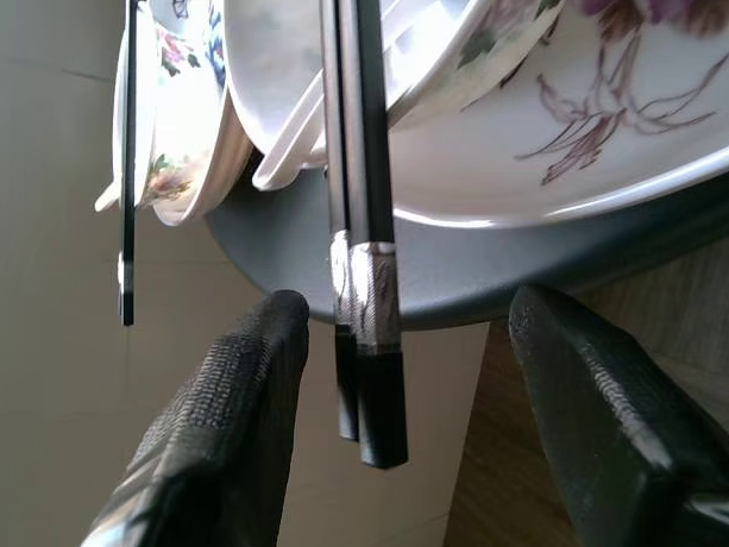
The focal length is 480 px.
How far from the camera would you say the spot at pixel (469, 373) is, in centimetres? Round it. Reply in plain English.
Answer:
Measured from the camera, the spot at pixel (469, 373) is 93 centimetres away.
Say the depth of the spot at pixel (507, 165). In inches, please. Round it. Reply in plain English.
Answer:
The spot at pixel (507, 165) has a depth from the camera of 5 inches.
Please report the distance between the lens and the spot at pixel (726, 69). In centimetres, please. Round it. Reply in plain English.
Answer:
The spot at pixel (726, 69) lies at roughly 9 centimetres from the camera.
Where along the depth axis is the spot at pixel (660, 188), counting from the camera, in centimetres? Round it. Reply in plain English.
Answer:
Along the camera's viewing axis, the spot at pixel (660, 188) is 8 centimetres out.
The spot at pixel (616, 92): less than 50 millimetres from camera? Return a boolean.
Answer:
False
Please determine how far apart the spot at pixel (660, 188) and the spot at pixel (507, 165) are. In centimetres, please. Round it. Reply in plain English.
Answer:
A string stretched from the spot at pixel (660, 188) to the spot at pixel (507, 165) would measure 4 centimetres.
